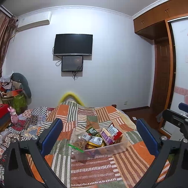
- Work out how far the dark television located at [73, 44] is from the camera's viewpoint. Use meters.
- Close to 1.43 m.
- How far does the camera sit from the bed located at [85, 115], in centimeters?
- Close to 82 cm.
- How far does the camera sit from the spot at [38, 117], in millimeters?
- About 942 mm.
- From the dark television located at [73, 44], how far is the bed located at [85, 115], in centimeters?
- Approximately 132 cm.
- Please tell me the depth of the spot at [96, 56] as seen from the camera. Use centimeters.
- About 166 cm.
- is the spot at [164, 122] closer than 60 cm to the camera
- No
